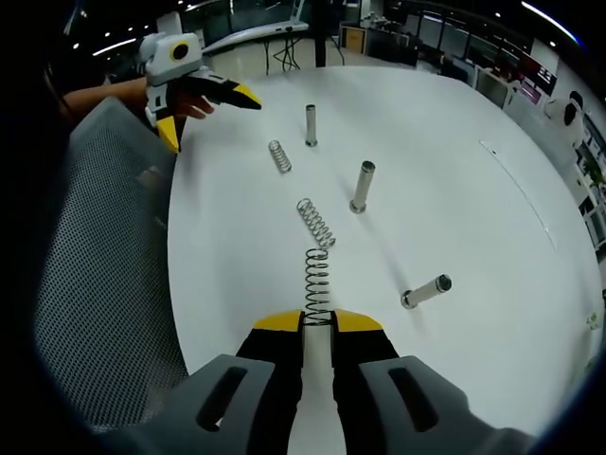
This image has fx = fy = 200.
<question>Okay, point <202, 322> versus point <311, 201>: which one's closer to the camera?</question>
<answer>point <202, 322></answer>
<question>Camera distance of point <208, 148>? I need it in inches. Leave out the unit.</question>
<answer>10.7</answer>
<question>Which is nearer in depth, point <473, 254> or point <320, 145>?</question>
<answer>point <473, 254></answer>
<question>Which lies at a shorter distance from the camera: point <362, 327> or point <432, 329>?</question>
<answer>point <362, 327></answer>
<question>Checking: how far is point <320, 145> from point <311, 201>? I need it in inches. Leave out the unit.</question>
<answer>3.9</answer>
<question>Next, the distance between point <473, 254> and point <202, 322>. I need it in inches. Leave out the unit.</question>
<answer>11.2</answer>
